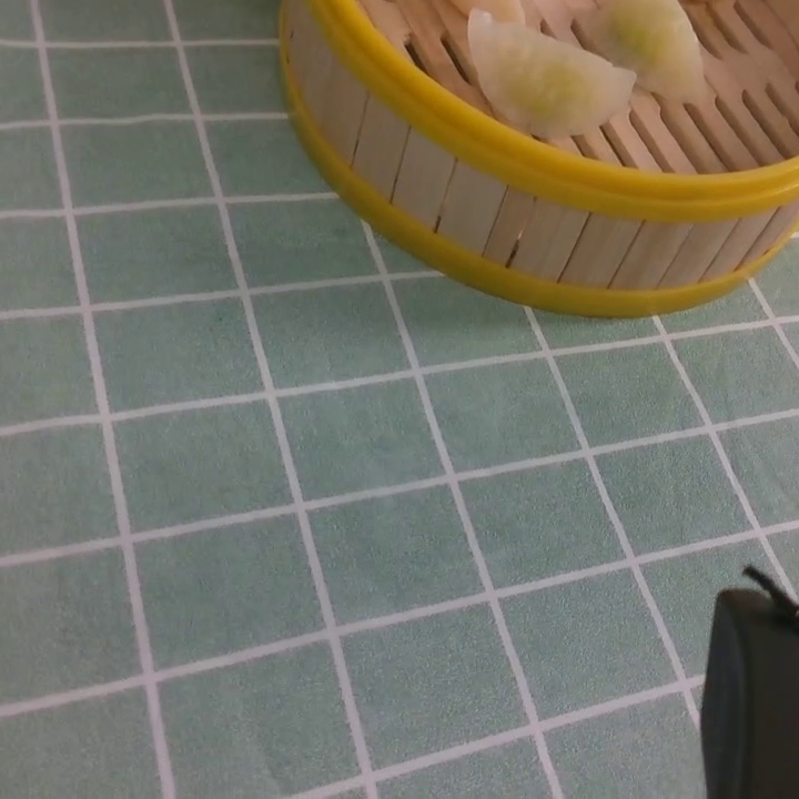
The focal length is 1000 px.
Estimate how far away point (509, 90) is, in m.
0.346
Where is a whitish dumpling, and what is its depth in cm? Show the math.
Pixel: (556, 90)
Edges: (470, 56), (614, 115)
Apparent size = √((614 − 470)² + (115 − 56)²) = 156 px
Physical size ≈ 5.7 cm
Distance from the camera = focal length × physical size ÷ apparent size = 1000 × 5.7 ÷ 156 = 36.5 cm
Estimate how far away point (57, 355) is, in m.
0.296
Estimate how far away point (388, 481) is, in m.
0.303
